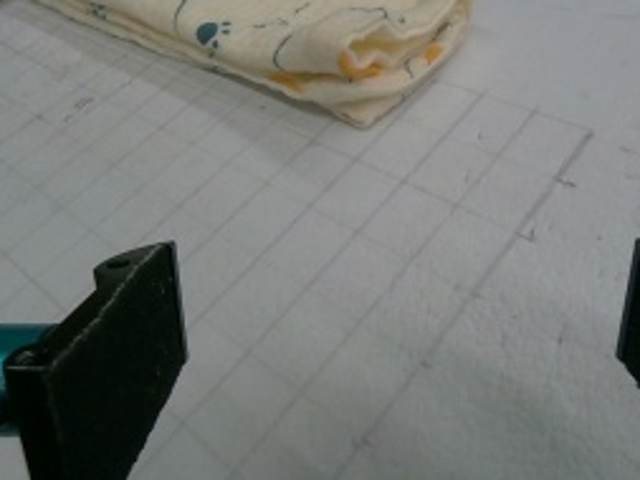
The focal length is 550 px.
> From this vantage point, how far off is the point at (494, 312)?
about 13.7 cm
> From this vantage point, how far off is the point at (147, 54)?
about 24.9 cm
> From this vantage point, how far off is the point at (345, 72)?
about 17.1 cm
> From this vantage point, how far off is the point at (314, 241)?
about 16.3 cm
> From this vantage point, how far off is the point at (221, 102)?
about 21.5 cm
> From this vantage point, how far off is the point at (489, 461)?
about 11.5 cm
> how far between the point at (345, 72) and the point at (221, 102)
about 6.4 cm
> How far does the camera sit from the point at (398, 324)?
about 14.0 cm
